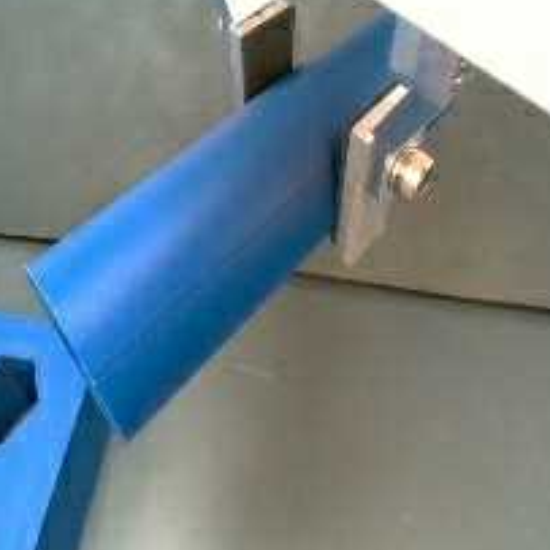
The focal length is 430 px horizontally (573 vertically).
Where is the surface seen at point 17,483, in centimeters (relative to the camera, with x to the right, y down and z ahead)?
(-13.4, 8.1, 22.0)

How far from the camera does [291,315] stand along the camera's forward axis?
13.14 inches

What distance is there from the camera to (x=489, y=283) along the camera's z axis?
333 mm

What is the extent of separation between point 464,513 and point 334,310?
0.14 m

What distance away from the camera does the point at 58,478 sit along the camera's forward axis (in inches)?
8.82

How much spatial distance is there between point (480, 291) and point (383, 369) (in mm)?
96

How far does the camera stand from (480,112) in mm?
312

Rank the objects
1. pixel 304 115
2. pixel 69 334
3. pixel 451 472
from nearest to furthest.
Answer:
1. pixel 69 334
2. pixel 304 115
3. pixel 451 472

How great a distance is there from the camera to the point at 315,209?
0.13 meters

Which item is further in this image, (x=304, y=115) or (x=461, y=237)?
(x=461, y=237)

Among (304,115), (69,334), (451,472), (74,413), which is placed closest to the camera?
(69,334)

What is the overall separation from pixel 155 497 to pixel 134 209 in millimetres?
201

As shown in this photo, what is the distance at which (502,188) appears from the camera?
320mm

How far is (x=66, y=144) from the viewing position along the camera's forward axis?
340 millimetres

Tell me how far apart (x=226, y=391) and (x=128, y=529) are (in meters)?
0.09

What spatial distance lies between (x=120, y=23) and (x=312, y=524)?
303 mm

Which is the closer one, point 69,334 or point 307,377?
point 69,334

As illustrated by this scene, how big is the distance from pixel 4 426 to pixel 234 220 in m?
0.24

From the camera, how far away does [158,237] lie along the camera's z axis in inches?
4.18

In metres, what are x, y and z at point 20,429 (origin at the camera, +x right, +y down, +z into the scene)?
(-0.141, 0.064, 0.234)

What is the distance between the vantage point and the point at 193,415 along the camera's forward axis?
29.3 cm

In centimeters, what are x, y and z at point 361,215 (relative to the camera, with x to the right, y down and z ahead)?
(2.6, -1.3, 12.6)
